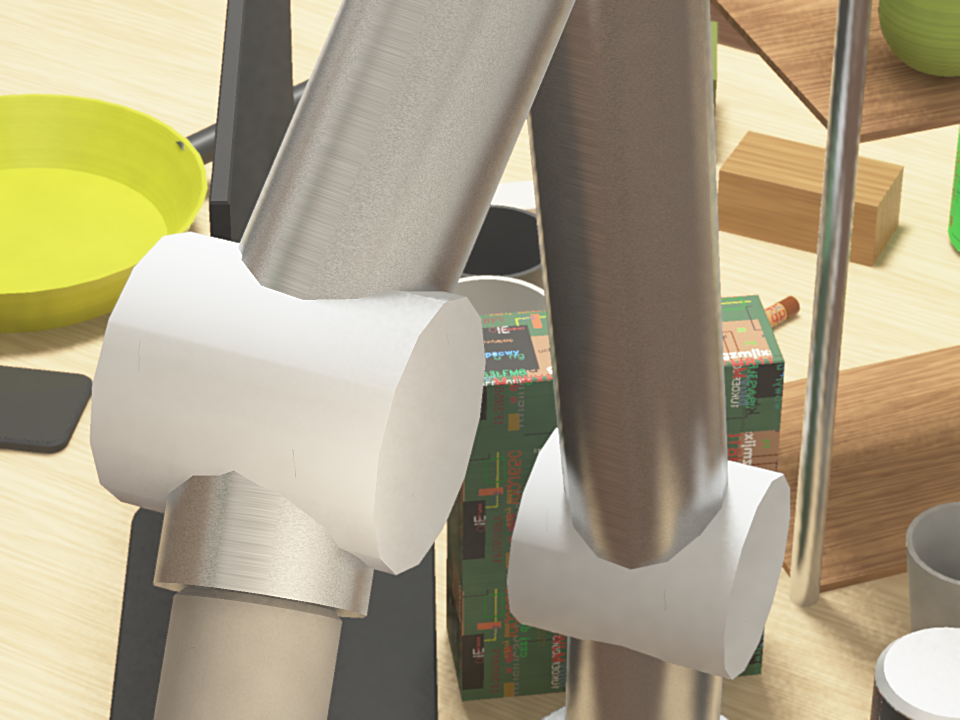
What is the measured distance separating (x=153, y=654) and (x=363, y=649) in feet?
0.36

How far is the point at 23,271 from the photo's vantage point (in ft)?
6.45

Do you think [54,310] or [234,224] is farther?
[54,310]

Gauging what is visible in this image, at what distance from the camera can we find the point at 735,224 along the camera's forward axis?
2.01 metres

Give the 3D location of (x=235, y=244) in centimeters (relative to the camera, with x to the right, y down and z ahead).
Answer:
(-8.6, -4.0, 109.3)

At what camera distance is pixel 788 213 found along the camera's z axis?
1989 mm

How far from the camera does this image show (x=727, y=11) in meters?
1.65

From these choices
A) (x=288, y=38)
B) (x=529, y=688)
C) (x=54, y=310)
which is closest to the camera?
(x=529, y=688)

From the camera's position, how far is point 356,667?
164.4cm

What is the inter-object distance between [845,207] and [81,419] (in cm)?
51.7

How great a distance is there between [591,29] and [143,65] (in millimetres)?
1057

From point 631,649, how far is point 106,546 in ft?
1.33

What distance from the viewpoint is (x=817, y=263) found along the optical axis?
158.5cm

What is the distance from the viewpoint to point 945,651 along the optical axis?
150.4cm

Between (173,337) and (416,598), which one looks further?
(416,598)

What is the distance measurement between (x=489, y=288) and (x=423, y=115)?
0.75 m

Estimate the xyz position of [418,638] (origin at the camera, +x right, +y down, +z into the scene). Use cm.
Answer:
(-3.3, 14.8, 166.4)

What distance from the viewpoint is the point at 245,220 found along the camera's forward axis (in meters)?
1.28

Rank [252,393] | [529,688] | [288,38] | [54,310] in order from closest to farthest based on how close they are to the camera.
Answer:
1. [252,393]
2. [529,688]
3. [288,38]
4. [54,310]

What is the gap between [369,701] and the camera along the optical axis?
1622mm

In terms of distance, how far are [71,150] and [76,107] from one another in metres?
0.03

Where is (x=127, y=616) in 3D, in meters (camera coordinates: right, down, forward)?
(-0.189, 0.138, 1.677)
